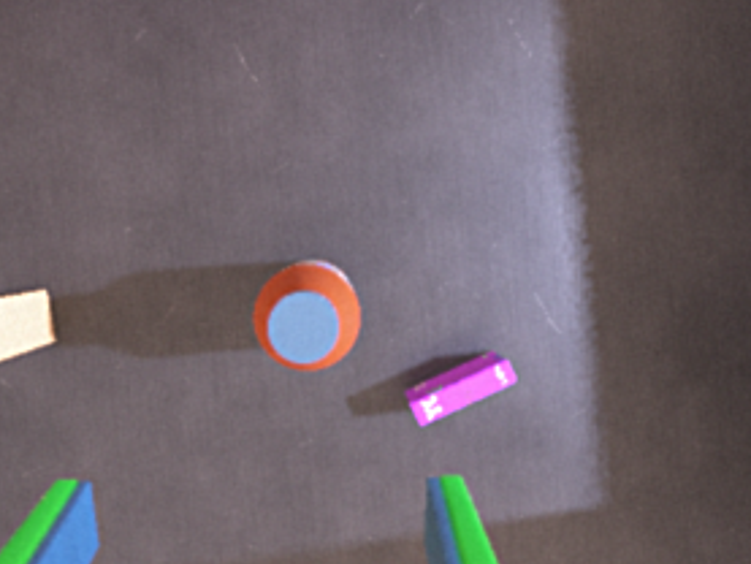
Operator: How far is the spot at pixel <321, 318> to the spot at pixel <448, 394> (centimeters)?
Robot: 12.3
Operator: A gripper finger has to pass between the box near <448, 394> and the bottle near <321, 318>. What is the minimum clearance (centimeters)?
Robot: 5.4
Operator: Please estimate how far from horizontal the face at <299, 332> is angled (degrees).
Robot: 0
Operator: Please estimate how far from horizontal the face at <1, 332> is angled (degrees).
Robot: 90
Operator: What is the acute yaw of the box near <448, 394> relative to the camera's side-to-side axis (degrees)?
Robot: 24
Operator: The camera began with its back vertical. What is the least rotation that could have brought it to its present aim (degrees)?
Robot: 84
